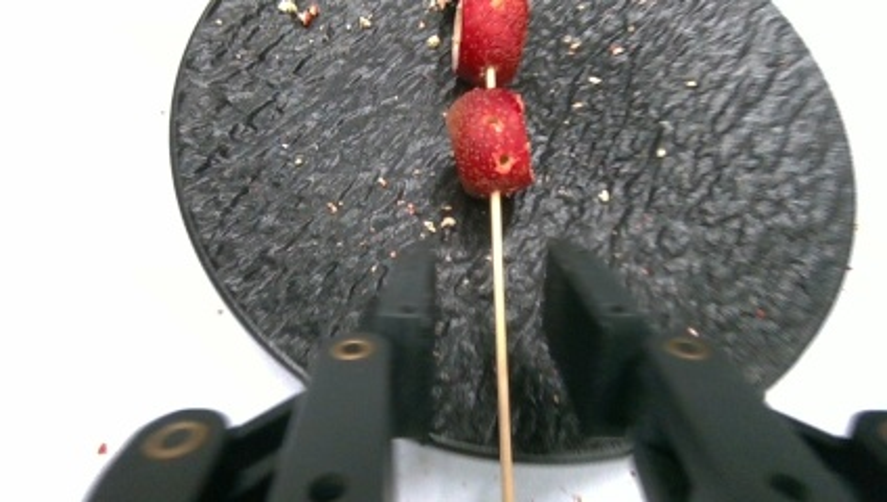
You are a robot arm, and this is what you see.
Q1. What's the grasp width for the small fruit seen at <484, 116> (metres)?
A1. 0.016 metres

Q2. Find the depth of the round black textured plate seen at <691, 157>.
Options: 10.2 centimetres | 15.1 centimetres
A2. 15.1 centimetres

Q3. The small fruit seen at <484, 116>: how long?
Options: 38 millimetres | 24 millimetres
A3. 24 millimetres

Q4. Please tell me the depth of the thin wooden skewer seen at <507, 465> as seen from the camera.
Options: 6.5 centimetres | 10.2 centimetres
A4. 10.2 centimetres

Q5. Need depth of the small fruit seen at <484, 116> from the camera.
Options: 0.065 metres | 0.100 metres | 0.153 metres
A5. 0.100 metres

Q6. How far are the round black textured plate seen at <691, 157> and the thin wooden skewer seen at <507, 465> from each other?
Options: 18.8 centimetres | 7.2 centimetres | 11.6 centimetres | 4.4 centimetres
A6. 11.6 centimetres

